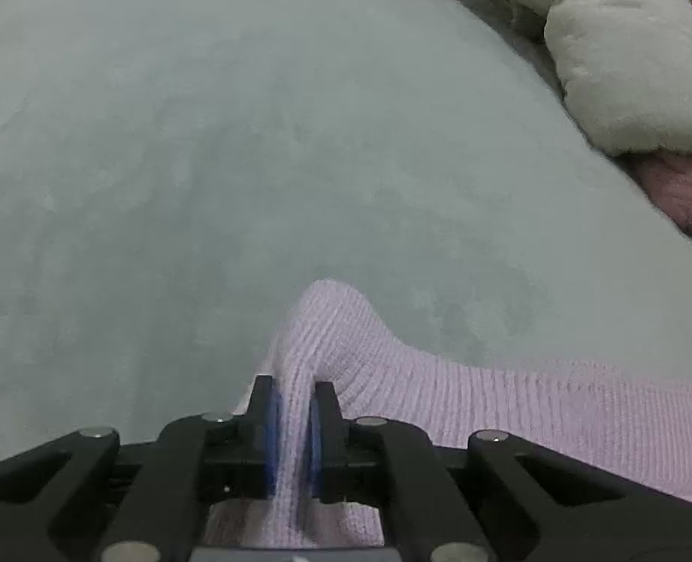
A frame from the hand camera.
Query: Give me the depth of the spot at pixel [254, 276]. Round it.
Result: About 23 centimeters
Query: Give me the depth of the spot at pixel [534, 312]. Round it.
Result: About 31 centimeters
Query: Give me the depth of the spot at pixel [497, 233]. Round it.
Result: About 35 centimeters
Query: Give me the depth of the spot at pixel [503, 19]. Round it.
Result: About 102 centimeters
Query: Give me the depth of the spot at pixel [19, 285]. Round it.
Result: About 18 centimeters
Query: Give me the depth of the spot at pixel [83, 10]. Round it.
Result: About 35 centimeters
